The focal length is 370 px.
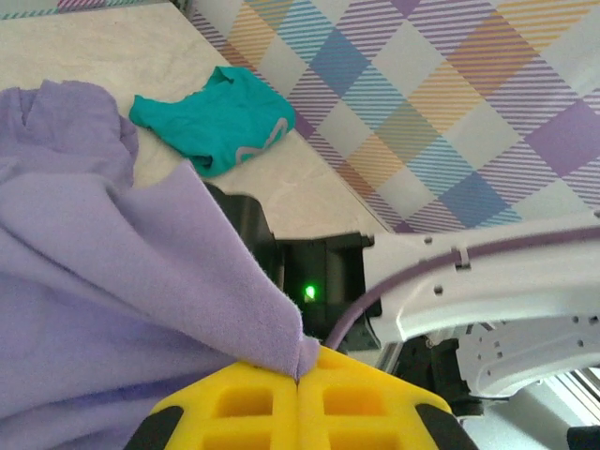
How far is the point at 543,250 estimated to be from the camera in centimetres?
20.7

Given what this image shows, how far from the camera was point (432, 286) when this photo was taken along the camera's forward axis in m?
0.219

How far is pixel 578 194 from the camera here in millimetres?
574

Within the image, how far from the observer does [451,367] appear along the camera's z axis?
438 mm

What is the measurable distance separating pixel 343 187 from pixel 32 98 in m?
0.488

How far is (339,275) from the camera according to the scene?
9.53 inches

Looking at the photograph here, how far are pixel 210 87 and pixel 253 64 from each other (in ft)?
0.667

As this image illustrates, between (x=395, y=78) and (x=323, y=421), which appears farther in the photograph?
(x=395, y=78)

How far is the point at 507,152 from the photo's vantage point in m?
0.596

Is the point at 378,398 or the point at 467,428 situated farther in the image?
the point at 467,428

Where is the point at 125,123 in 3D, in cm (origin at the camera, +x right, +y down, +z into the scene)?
(-22.9, -13.9, 49.4)

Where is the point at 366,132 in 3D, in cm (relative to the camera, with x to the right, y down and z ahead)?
(13.7, -18.0, 70.7)

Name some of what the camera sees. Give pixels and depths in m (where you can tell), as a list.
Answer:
- shirt [94,281]
- smaller teal garment [216,122]: 0.551 m

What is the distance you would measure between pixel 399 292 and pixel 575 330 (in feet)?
0.624

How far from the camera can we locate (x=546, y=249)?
20.7 centimetres

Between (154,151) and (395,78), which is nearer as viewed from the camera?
(154,151)

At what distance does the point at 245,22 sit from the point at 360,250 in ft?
2.106

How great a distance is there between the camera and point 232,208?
0.194m
